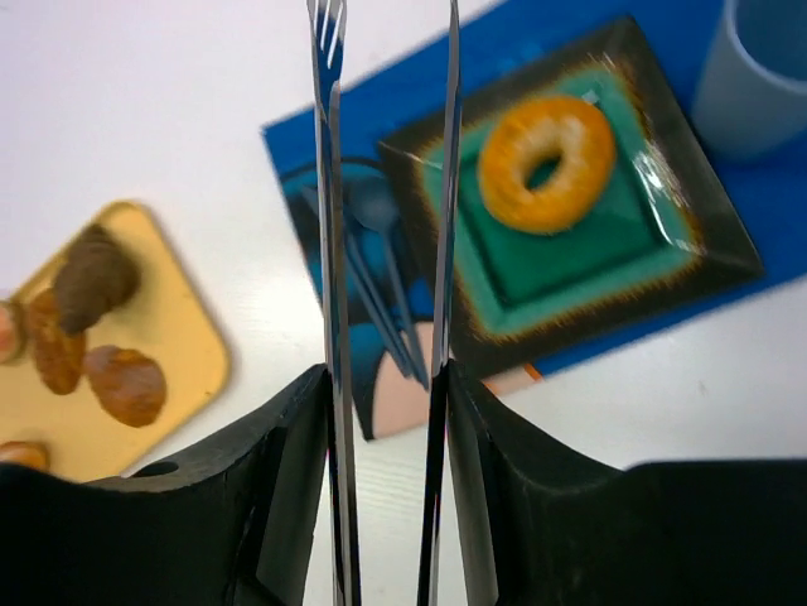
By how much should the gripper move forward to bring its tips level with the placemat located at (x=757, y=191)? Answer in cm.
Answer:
18.8
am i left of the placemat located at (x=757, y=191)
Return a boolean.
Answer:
true
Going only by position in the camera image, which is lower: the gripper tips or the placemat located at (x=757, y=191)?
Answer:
the gripper tips
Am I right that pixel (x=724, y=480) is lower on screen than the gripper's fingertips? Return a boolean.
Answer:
true
